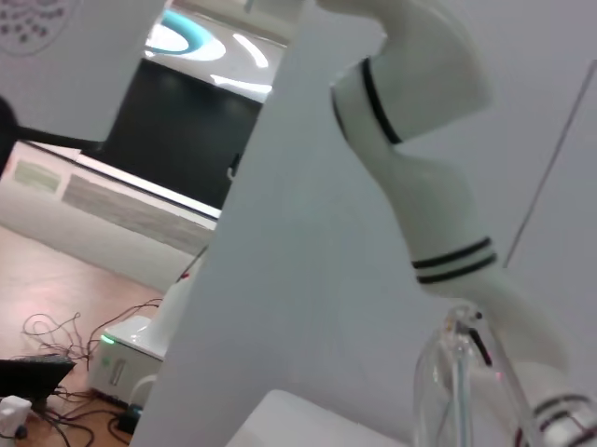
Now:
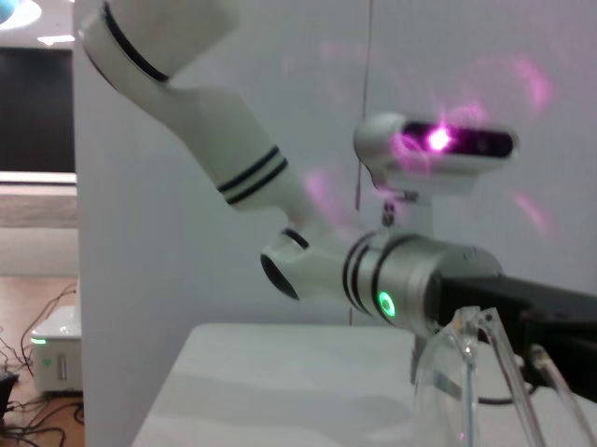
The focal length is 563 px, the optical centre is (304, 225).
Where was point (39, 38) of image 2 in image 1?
[212, 75]
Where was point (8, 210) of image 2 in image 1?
[127, 211]
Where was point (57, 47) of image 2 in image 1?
[223, 86]
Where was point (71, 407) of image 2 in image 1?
[109, 414]
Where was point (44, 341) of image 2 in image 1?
[112, 341]
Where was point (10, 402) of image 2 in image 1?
[59, 387]
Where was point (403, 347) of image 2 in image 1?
out of view
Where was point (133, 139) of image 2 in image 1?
[286, 194]
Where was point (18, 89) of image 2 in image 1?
[177, 112]
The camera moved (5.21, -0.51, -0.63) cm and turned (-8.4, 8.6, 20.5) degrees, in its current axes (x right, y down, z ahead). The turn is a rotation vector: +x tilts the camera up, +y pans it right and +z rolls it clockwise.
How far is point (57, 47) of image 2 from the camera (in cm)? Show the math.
Same point in image 1: (223, 86)
Lens distortion: small
Corrected for the turn = (223, 86) rotated by (8.4, -8.6, -20.5) degrees = (66, 46)
Disparity in x = 66 - 57 = 9 px, too small to triangulate
Depth: about 307.9 cm
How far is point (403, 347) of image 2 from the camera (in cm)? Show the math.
Same point in image 1: out of view, so can't triangulate
Depth: about 68.5 cm
